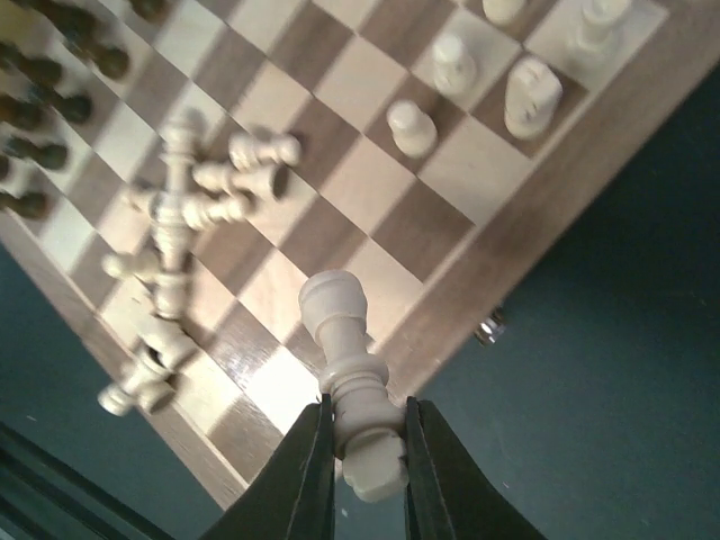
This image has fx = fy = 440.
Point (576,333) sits 18 centimetres from the camera.
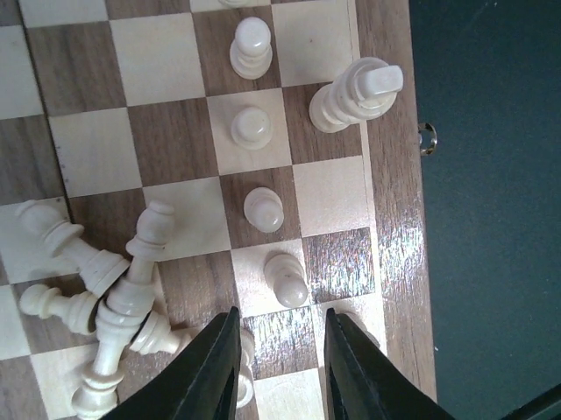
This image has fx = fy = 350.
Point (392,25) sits 14 centimetres from the camera.
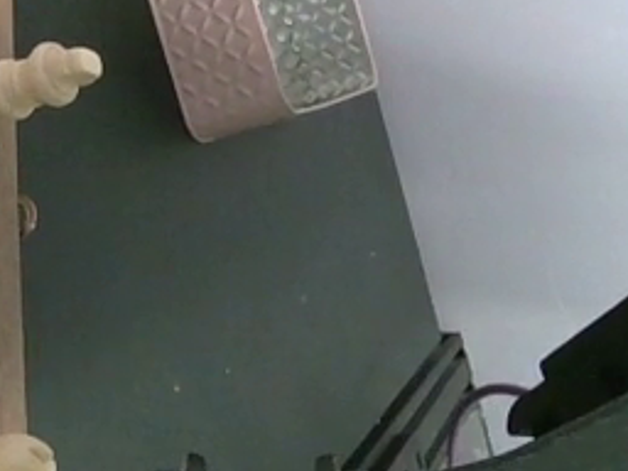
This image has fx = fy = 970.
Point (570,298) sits 80 centimetres from the camera.
